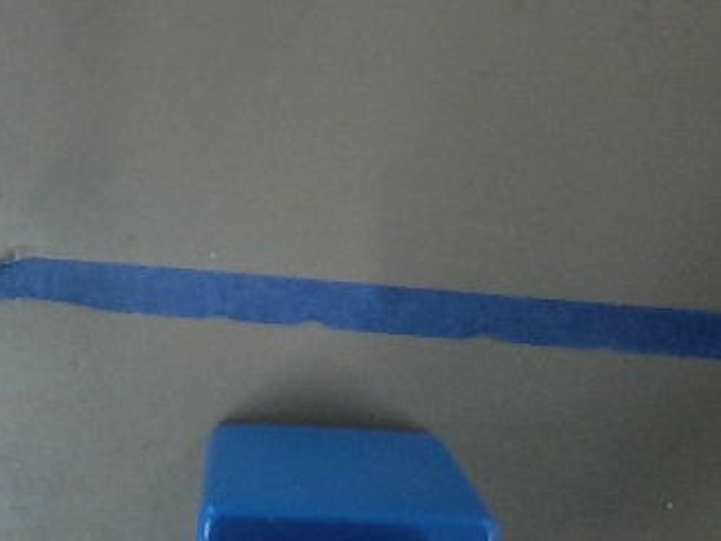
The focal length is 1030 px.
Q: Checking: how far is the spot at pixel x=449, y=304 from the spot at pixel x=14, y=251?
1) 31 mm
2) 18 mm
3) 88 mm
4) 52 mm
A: 3) 88 mm
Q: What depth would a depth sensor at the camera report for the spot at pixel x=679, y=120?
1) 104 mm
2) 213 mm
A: 2) 213 mm
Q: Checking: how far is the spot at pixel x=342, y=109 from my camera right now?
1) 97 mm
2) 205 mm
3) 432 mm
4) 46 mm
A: 2) 205 mm
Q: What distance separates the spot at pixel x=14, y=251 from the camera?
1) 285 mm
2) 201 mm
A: 2) 201 mm
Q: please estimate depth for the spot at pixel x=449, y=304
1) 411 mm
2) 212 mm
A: 2) 212 mm
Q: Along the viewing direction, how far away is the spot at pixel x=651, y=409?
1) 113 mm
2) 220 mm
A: 2) 220 mm
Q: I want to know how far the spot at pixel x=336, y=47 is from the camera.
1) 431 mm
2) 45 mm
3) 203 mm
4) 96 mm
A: 3) 203 mm
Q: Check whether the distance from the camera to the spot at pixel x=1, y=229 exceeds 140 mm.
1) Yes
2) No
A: 1) Yes
